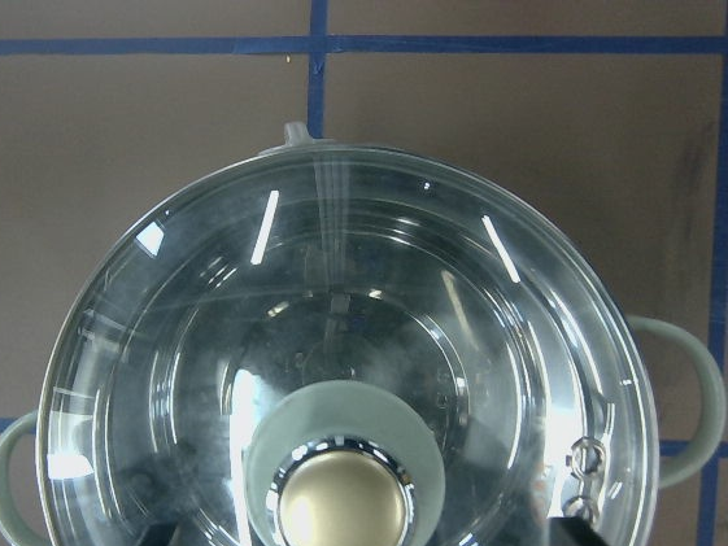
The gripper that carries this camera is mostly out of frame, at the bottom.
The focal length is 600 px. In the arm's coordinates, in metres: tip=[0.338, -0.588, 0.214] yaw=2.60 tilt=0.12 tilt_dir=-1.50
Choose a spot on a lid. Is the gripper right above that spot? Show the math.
Lid: at (334, 441)
Spot straight below the gripper: (361, 525)
Gap right in the image ≈ -0.007 m
Gap up in the image ≈ 0.021 m
Image right, in the arm's axes = (cos(yaw), sin(yaw)) = (cos(2.60), sin(2.60)) = (-0.857, 0.516)
Image up, in the arm's axes = (-sin(yaw), cos(yaw)) = (-0.516, -0.857)
Move = gap right · image right + gap up · image up = -0.007 · (-0.857, 0.516) + 0.021 · (-0.516, -0.857) = (-0.005, -0.022) m
New position = tip + move = (0.338, -0.588) + (-0.005, -0.022) = (0.333, -0.610) m
Length of the move = √((-0.005)² + (-0.022)²) = 0.023 m
Lined up (within 0.02 m)? 0.023 ≥ 0.02, so no
